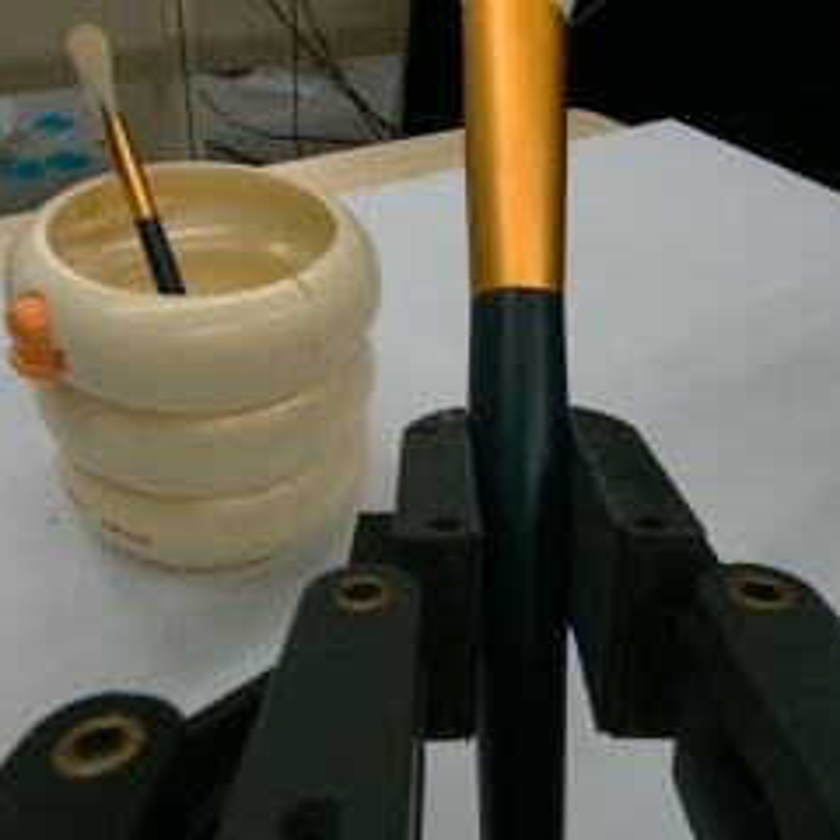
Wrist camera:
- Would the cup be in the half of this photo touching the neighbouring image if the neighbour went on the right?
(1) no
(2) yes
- 1
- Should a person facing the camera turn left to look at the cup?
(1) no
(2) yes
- 1
